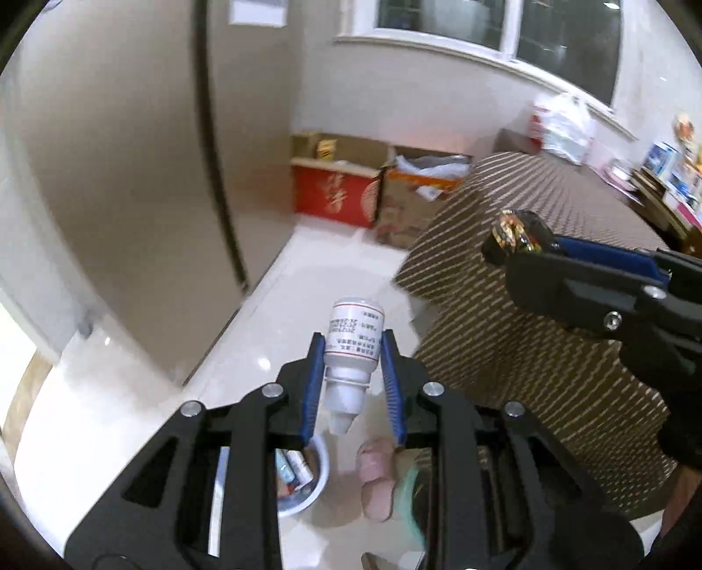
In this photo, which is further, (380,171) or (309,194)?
(309,194)

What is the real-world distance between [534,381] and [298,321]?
81.6 cm

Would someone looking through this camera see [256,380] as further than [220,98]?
Yes

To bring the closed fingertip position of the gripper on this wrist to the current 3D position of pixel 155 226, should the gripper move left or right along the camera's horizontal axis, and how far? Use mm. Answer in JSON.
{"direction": "left", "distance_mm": 428}

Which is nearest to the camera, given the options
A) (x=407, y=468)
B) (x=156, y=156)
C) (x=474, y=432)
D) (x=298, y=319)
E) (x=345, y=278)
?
(x=474, y=432)

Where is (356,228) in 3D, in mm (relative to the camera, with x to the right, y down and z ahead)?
(19, -220, 1338)

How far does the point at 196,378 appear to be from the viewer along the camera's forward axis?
71.4 cm

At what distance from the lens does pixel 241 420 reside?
6.6cm

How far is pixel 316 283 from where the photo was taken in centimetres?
106.2

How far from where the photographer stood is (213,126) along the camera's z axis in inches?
21.15

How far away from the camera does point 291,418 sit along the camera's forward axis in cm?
7.3

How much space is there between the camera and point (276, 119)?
805 millimetres

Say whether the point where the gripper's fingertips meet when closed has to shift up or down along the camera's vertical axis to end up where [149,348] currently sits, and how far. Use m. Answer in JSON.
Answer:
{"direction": "down", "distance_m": 0.152}

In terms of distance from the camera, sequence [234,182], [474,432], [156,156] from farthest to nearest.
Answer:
[234,182], [156,156], [474,432]

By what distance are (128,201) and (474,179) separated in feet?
1.931

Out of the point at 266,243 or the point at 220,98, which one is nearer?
the point at 220,98

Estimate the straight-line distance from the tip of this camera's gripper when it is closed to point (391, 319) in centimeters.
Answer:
85.1

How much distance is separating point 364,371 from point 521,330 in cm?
15.7

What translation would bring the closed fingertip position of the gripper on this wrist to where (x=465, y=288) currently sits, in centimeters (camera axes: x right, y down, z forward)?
(10.7, -2.0, 10.9)

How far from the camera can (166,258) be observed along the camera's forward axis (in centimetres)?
52.8

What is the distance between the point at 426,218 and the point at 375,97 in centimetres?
62.4

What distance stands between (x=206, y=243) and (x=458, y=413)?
746mm

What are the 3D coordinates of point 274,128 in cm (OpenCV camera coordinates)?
(-26.7, -49.9, 81.5)

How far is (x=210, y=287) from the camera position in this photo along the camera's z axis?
728 mm

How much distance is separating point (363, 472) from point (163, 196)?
2.664 feet

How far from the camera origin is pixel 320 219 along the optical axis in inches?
54.45

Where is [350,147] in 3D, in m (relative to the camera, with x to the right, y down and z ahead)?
(-0.010, -0.629, 1.258)
